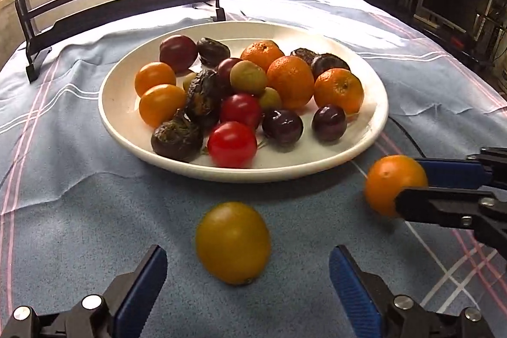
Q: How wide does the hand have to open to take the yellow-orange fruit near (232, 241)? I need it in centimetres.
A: About 3.7 centimetres, judging by the image.
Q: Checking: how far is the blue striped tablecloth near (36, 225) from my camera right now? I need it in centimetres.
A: Approximately 14.8 centimetres.
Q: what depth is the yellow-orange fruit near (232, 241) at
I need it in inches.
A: The yellow-orange fruit near (232, 241) sits about 4.7 inches away.
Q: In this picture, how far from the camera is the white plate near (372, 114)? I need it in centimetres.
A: 19.3 centimetres, roughly.
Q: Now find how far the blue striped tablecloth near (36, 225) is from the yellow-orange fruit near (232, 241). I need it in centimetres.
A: About 15.3 centimetres apart.
